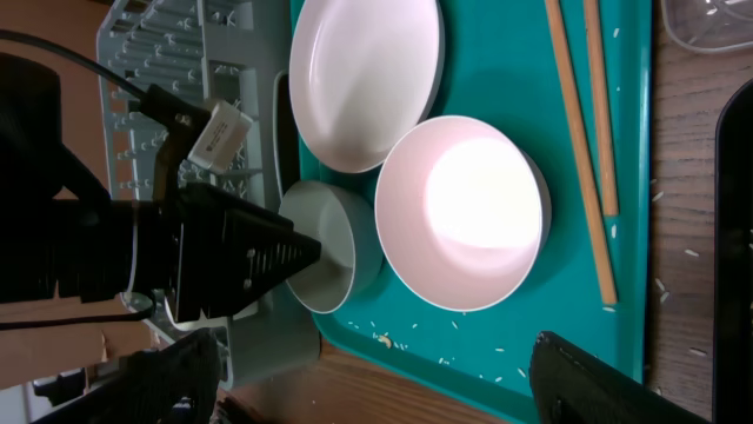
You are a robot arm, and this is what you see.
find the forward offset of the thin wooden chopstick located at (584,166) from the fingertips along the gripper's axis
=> 13.5 cm
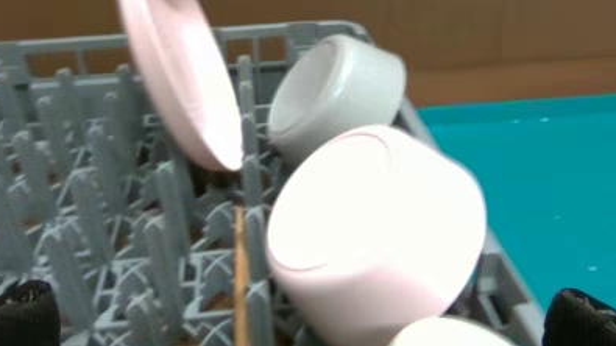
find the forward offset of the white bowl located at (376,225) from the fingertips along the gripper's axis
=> 10.8 cm
